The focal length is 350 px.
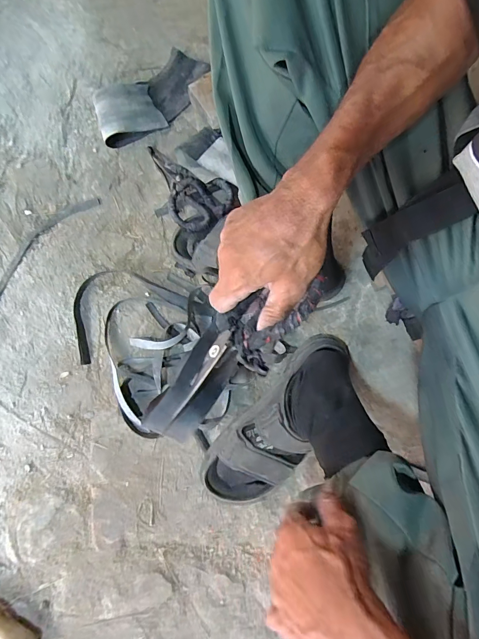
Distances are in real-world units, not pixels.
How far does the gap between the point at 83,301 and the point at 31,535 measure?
37.2 centimetres

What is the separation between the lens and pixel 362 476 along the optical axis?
14.78 inches

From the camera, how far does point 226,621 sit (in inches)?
22.53

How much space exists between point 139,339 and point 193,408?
1.002 feet

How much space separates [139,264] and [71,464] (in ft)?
1.126

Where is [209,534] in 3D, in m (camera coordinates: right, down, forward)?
(-0.045, 0.328, 0.581)

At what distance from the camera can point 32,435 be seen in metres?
0.615

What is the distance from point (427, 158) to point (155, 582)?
2.232 ft

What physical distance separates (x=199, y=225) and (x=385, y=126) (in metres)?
0.371

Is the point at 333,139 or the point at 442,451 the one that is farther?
the point at 442,451

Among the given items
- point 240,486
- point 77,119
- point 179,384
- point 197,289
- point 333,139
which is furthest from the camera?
point 77,119

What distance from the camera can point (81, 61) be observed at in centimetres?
70.7

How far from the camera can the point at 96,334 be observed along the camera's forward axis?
62.6 centimetres

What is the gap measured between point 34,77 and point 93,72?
0.423 ft

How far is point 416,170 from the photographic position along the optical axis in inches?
12.88

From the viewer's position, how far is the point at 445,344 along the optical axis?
0.339 meters

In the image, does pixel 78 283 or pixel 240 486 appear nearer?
pixel 240 486

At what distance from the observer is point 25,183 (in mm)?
681

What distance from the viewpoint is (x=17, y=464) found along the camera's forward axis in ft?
2.015

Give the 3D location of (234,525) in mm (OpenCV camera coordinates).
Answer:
(-6, 315, 580)

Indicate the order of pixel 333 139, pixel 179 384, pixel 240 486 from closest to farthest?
1. pixel 333 139
2. pixel 179 384
3. pixel 240 486

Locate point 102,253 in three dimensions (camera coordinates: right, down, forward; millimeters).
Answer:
(-247, -123, 649)
